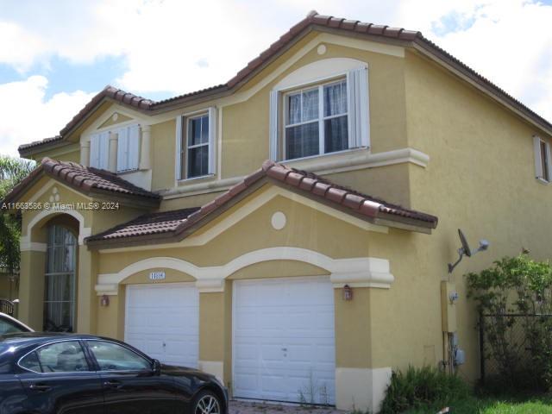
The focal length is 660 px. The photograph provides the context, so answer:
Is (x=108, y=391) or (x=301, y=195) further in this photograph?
(x=301, y=195)

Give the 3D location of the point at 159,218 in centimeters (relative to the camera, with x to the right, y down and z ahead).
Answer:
(-260, 26, 1465)

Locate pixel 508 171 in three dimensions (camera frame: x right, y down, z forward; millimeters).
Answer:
(5663, -872, 16047)

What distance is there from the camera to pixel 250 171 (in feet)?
46.9

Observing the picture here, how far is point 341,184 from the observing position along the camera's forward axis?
1281cm

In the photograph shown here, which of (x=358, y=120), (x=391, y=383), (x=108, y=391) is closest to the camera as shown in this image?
(x=108, y=391)

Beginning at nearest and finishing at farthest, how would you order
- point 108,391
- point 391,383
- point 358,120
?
point 108,391 → point 391,383 → point 358,120

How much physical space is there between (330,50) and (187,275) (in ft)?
17.7

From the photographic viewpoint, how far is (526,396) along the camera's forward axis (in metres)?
12.4

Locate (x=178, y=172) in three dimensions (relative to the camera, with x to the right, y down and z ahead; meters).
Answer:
(-2.29, -0.82, 15.55)

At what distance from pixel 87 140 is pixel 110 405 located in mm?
11138

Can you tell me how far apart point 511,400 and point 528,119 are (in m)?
7.71

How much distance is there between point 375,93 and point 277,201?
3.00m

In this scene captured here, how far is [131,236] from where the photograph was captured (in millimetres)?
13289

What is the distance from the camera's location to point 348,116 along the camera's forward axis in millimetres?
12852

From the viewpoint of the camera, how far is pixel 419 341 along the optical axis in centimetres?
1170

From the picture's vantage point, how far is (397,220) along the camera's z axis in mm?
10766

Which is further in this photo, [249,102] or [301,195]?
[249,102]

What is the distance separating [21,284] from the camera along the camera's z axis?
622 inches

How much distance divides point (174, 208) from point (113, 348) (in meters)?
7.37

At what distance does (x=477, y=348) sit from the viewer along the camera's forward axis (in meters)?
13.7

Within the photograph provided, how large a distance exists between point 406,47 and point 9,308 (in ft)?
44.0

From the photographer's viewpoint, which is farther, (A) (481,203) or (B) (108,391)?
(A) (481,203)
